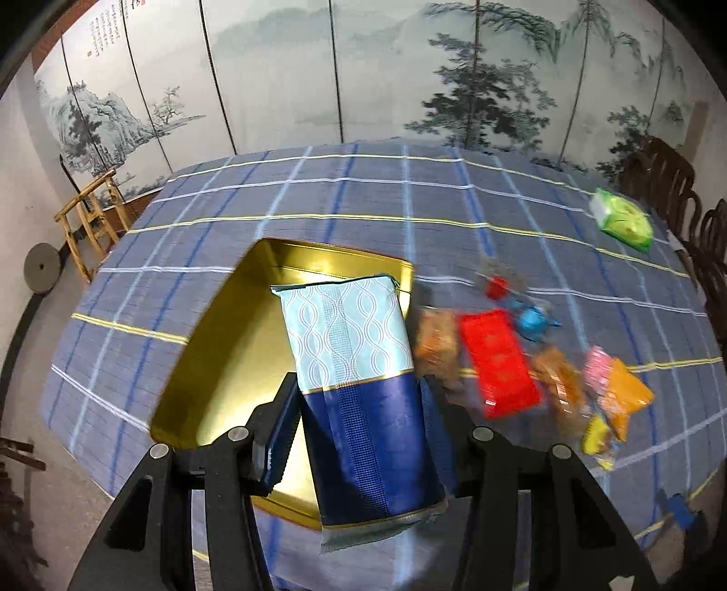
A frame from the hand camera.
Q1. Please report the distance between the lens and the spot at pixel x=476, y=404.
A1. 22.3cm

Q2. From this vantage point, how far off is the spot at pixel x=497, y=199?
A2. 40.3cm

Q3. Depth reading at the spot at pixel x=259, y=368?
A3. 25.4cm

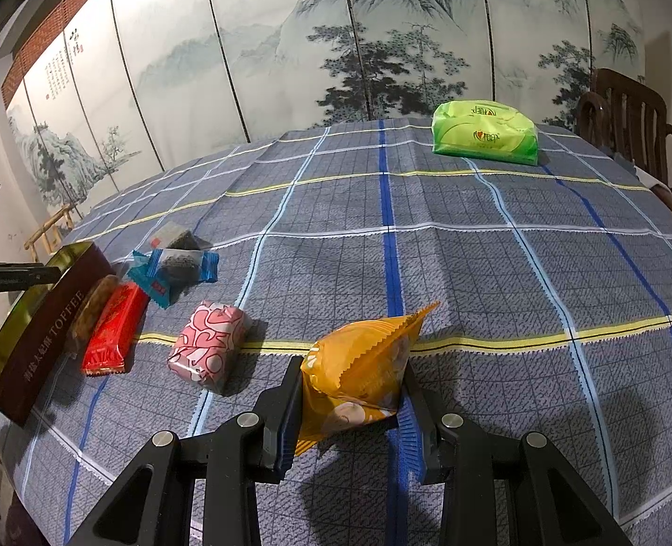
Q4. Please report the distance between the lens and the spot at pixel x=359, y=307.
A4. 16.8cm

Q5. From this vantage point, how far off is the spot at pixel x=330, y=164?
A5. 35.9cm

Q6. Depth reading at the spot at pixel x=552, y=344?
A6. 12.0cm

